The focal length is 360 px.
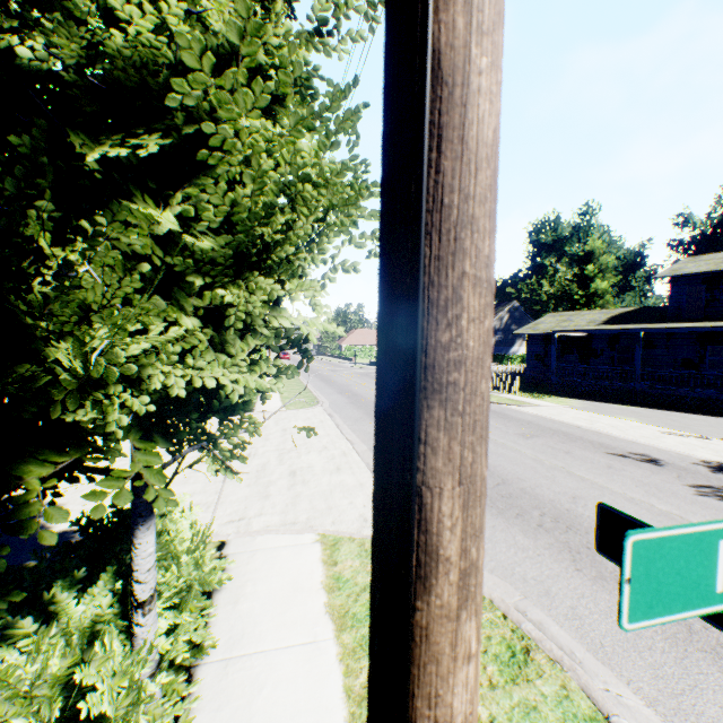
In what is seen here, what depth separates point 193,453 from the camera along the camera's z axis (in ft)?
31.2

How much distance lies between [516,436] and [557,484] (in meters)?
4.41

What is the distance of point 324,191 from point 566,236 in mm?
75419

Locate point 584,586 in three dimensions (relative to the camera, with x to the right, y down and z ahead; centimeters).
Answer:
(276, 279, 447)

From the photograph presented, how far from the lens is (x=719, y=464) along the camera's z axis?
31.0ft

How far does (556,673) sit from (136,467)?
381 centimetres

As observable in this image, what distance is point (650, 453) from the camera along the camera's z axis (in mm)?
10398

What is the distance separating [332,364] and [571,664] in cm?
5409

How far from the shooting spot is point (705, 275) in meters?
22.7

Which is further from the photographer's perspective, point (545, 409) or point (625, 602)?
point (545, 409)

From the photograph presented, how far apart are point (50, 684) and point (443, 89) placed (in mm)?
3359

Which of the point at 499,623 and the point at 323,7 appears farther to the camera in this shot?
the point at 499,623

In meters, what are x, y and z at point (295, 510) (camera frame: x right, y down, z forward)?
(-1.14, 2.57, 6.24)

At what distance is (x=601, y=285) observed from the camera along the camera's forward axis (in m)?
40.2

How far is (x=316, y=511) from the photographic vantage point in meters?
6.22

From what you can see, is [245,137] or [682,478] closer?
[245,137]

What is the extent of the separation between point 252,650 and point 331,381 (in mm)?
26552

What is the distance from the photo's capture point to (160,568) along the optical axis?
3377 millimetres

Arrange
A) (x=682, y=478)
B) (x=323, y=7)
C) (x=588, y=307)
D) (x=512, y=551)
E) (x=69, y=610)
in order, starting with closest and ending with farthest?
1. (x=323, y=7)
2. (x=69, y=610)
3. (x=512, y=551)
4. (x=682, y=478)
5. (x=588, y=307)

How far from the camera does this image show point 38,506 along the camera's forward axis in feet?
5.32

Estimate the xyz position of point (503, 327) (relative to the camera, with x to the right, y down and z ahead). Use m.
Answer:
(23.95, -5.82, 61.06)

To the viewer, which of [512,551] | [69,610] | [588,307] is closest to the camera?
[69,610]

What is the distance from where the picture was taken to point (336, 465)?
860 cm
